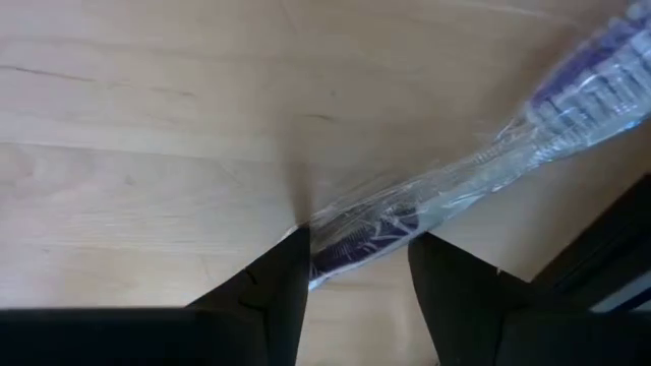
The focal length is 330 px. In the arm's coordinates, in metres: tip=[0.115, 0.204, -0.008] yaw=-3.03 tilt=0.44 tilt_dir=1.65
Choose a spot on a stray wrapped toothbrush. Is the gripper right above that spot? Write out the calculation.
Stray wrapped toothbrush: pixel (448, 198)
Going straight down, the gripper lands at: (358, 240)
Error right in the picture ≈ 0.025 m
Error up in the picture ≈ 0.021 m
Picture right, in the arm's axes = (cos(yaw), sin(yaw)) = (cos(-3.03), sin(-3.03)) = (-0.994, -0.111)
Picture up, in the arm's axes = (-sin(yaw), cos(yaw)) = (0.111, -0.994)
Move = error right * picture right + error up * picture up = 0.025 * (-0.994, -0.111) + 0.021 * (0.111, -0.994) = (-0.023, -0.024) m
Goal = tip + move = (0.115, 0.204) + (-0.023, -0.024) = (0.092, 0.180) m
Distance to move = sqrt((-0.023)^2 + (-0.024)^2) = 0.033 m
Lined up (within 0.02 m)? 0.033 >= 0.02, so no
